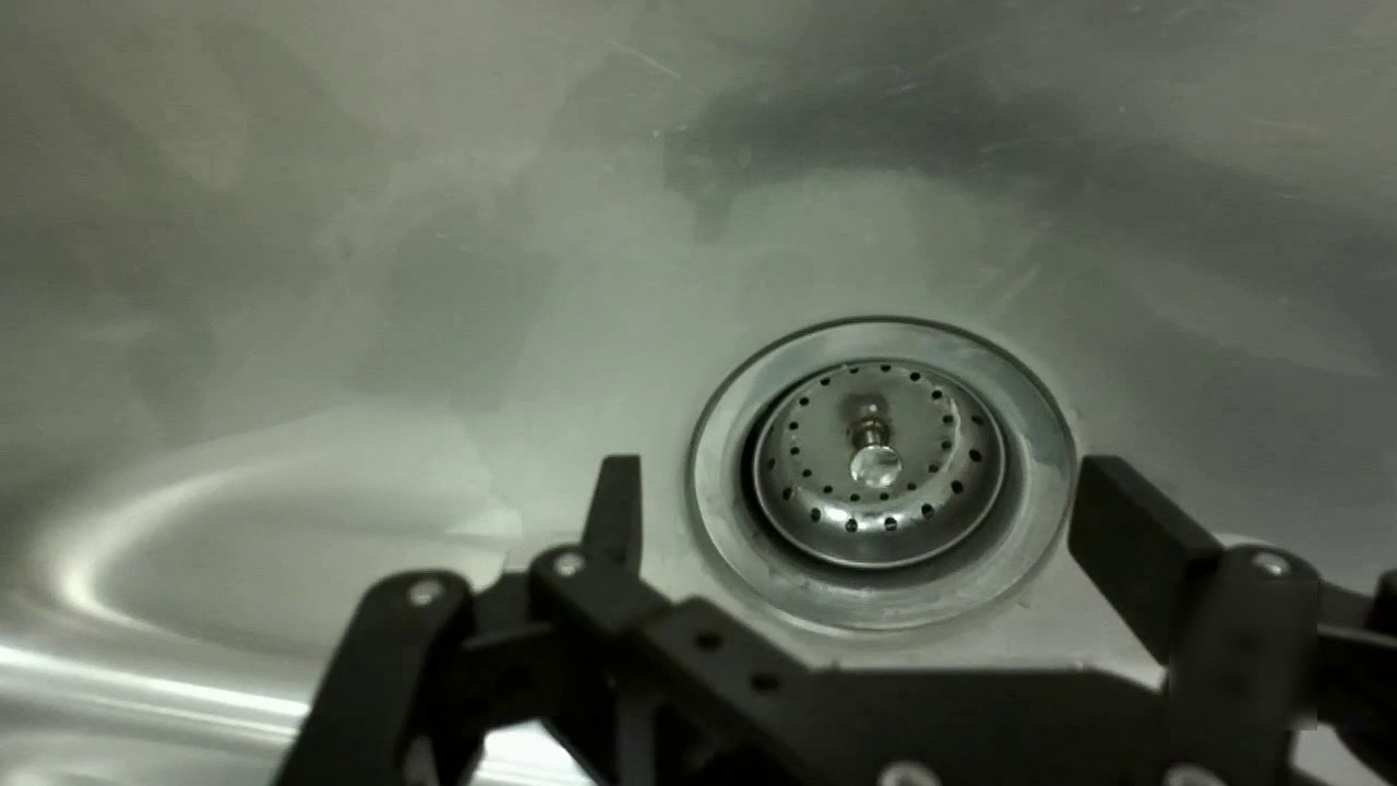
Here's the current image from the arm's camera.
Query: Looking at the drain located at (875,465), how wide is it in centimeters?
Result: about 7.7 cm
